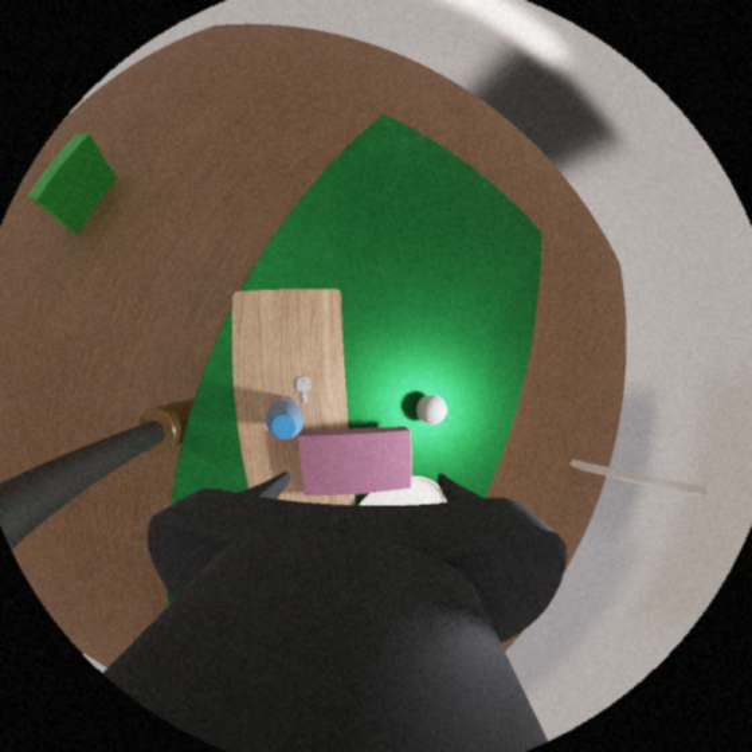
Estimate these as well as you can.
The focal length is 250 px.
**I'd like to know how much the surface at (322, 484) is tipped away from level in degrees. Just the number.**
13

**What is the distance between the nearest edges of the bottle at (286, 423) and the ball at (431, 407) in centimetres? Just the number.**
23.2

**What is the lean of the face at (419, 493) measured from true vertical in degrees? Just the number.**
89

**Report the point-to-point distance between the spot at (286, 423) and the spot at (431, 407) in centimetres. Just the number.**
29.0

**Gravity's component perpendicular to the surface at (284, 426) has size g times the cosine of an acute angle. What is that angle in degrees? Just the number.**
0

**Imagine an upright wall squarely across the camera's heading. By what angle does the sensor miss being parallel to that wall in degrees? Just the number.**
70

